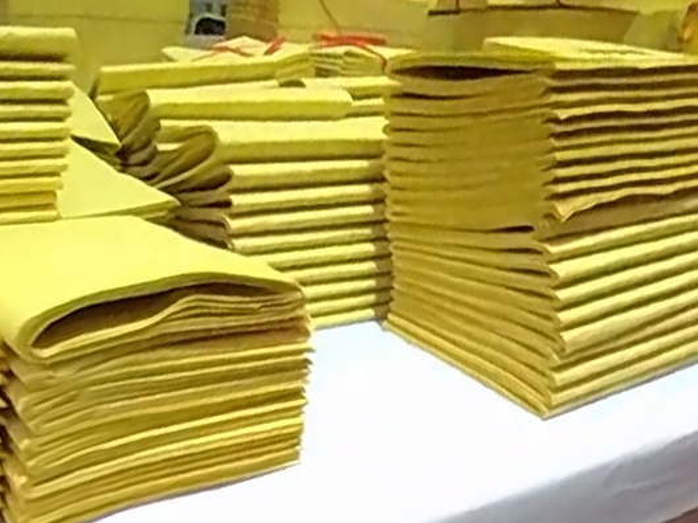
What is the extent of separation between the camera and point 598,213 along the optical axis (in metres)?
0.394

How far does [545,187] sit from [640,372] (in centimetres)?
12.1

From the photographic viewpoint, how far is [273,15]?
3.501 ft

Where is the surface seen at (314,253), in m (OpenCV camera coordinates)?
(-0.021, -0.005, 0.465)

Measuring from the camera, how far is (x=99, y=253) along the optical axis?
1.389 ft

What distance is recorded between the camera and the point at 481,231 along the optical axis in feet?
1.330

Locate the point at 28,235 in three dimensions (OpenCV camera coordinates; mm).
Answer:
(-161, -13, 385)

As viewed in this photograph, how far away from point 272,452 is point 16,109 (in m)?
0.202

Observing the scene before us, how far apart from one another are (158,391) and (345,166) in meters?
0.231

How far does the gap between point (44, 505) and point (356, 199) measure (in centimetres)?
27.0

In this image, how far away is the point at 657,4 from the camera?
1116 millimetres

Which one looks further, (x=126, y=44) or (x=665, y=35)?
(x=665, y=35)

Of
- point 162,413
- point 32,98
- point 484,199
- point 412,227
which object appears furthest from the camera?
point 412,227

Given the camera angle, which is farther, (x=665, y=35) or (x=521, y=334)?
(x=665, y=35)

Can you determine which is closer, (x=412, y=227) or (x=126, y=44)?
(x=412, y=227)

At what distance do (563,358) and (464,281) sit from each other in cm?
6.3

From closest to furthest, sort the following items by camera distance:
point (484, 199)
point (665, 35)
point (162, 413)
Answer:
1. point (162, 413)
2. point (484, 199)
3. point (665, 35)

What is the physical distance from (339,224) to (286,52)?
0.426 m

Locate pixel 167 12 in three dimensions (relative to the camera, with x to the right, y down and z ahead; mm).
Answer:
(-252, -346, 1070)

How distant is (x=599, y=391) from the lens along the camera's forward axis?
0.407 meters

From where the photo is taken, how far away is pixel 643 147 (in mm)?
413

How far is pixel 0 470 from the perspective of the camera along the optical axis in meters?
0.259

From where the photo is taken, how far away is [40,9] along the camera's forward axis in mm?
873
